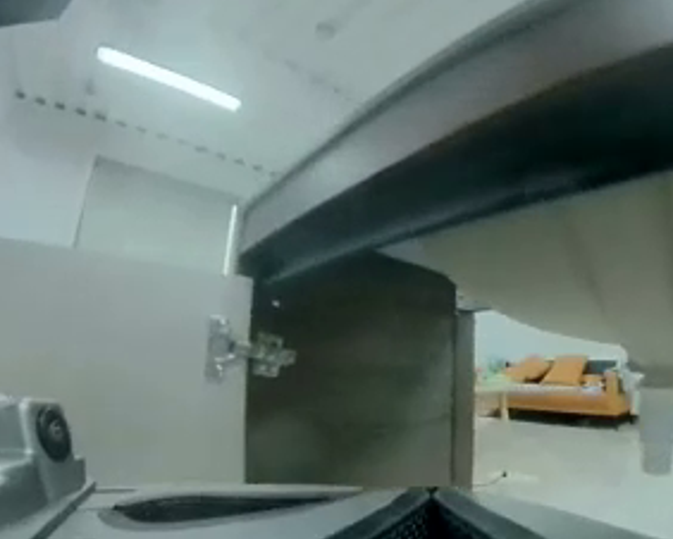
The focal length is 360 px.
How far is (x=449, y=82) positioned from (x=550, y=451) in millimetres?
2477

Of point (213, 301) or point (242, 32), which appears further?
point (242, 32)

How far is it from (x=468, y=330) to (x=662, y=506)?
128.0 cm

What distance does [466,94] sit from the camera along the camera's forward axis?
169 mm

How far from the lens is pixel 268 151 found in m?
4.25

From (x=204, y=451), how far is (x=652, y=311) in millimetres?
422

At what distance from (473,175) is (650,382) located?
0.26 meters

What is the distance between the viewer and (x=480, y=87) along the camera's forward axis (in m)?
0.16

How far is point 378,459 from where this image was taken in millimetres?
483

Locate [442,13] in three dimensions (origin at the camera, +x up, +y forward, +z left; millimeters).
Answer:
(1803, 2180, -640)

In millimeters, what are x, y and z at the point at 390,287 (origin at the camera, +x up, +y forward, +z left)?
(-27, 554, -82)

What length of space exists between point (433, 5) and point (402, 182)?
267.2 centimetres

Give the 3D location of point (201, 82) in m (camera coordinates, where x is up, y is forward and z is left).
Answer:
(1.569, 2.941, 1.174)

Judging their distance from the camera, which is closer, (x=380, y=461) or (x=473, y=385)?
(x=380, y=461)

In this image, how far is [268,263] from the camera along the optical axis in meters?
0.38

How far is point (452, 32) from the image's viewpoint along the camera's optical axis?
7.591 feet

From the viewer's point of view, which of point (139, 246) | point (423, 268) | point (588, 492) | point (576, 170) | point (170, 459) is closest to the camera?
point (576, 170)

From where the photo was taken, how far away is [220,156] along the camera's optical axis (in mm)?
4455

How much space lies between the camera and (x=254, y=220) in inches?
15.46

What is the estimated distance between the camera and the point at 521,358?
12.499 ft

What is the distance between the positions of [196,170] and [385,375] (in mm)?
4491

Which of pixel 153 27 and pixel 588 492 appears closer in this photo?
pixel 588 492

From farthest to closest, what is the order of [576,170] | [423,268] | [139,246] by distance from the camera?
[139,246]
[423,268]
[576,170]
